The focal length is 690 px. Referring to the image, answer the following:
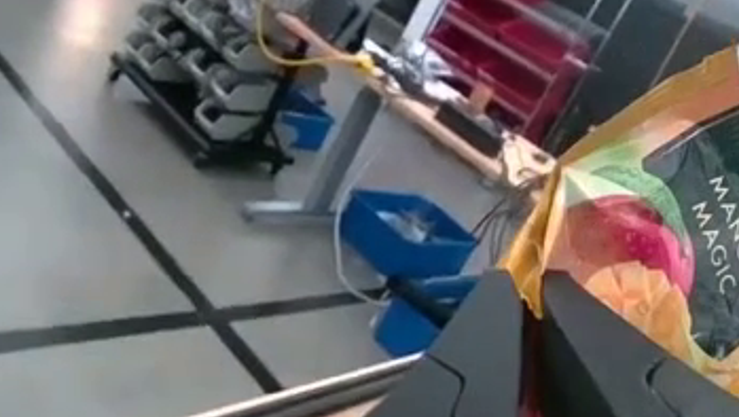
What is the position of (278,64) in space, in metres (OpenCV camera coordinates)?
(-0.379, -0.617, 2.996)

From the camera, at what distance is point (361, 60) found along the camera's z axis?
8.142 feet

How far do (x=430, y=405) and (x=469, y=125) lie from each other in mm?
2251

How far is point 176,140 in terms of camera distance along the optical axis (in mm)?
3235

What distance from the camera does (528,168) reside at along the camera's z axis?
224.0cm

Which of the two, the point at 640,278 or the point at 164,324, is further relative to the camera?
the point at 164,324

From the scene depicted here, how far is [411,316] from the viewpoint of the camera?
7.781 feet

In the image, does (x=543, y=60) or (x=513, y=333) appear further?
(x=543, y=60)

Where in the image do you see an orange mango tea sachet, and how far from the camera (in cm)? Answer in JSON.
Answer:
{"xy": [672, 233], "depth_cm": 11.5}

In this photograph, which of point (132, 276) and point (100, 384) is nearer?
point (100, 384)

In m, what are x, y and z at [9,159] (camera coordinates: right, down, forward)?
(-1.195, -0.166, 2.472)

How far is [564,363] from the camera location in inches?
3.04

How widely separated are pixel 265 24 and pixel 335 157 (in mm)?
626

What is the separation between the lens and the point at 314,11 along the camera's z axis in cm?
279.0

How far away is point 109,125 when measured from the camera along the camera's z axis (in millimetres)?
3051

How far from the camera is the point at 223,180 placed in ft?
10.071

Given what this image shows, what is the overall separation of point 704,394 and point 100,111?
3335 millimetres

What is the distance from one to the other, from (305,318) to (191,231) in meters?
0.543
